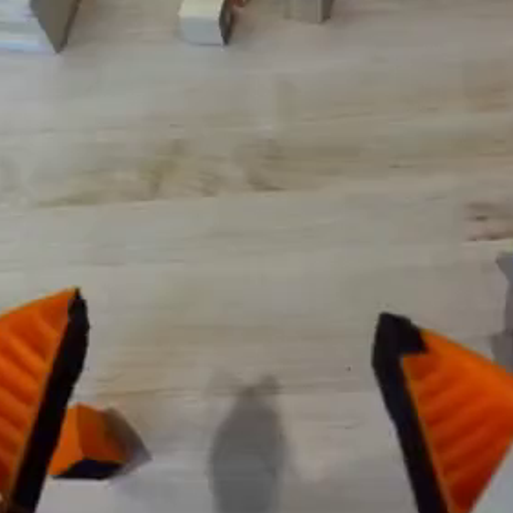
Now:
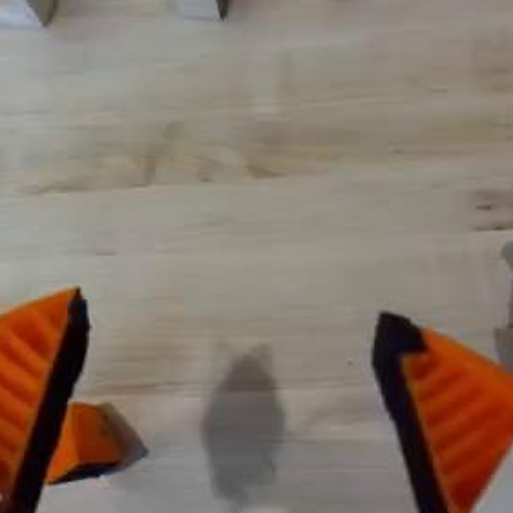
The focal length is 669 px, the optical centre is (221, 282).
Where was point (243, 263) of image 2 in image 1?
[245, 273]
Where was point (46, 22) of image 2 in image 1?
[59, 49]
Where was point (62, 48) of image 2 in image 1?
[74, 72]
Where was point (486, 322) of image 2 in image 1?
[482, 328]
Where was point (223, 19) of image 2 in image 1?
[226, 44]
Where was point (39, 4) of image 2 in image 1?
[52, 32]
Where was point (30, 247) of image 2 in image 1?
[38, 258]
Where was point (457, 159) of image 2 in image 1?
[451, 173]
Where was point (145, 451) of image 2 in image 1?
[148, 455]
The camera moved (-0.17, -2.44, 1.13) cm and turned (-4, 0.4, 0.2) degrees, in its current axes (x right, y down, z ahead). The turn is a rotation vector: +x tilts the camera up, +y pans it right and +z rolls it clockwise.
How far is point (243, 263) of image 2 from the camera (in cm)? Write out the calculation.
In image 1: (245, 273)
Lens distortion: small
With the camera's turn undone = (245, 273) rotated by (4, -0.4, -0.2) degrees = (240, 226)
Disparity in y = 226 - 263 = -37 px
Pixels from centre = 226 - 282 = -56 px
Depth = (focal length * move down - pixels from centre * move ahead) / disparity = (669 * (-2.44) - (-56) * 1.13) / (-37) = (-1632.36 - (-63.28)) / (-37) = -1569.08 / (-37) = 42.4 cm
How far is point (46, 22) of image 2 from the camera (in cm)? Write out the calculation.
In image 1: (59, 49)
Lens distortion: small
With the camera's turn undone = (59, 49) rotated by (4, -0.4, -0.2) degrees = (49, -5)
Disparity in y = -5 - 22 = -27 px
Pixels from centre = -5 - 282 = -287 px
Depth = (focal length * move down - pixels from centre * move ahead) / disparity = (669 * (-2.44) - (-287) * 1.13) / (-27) = (-1632.36 - (-324.31)) / (-27) = -1308.05 / (-27) = 48.4 cm
